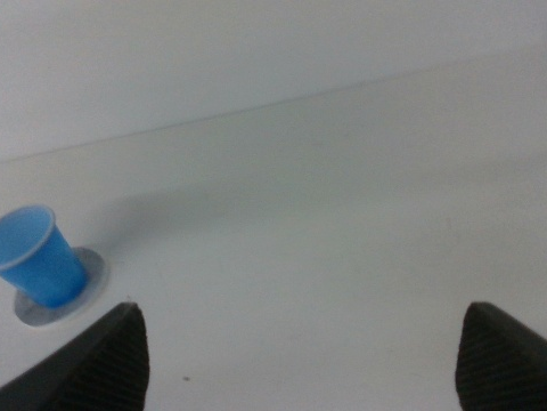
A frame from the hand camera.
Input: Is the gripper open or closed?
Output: It's open.
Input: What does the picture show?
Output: A blue cup sits on a round grey disc on a pale surface, with two dark gripper fingers at the bottom edges.
Input: How far would I have to move to get from the point at x=91, y=274 to the point at x=487, y=368 in a straight line? Roughly is fine. Write numbers in words.
Output: forty-four centimetres
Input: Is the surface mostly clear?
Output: Yes, mostly clear.
Input: Please tell me the depth of the point at x=91, y=274 as seen from the camera. Roughly is fine. Write numbers in words.
Output: forty-nine centimetres
Input: The point at x=202, y=176 to the point at x=456, y=243, how far? Roughly is fine. Write numbers in words.
Output: twenty-eight centimetres
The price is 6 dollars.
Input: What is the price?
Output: The price is 6 dollars.
Input: depth from camera for the point at x=82, y=130
Roughly is fine. Write numbers in words.
Output: sixty-five centimetres
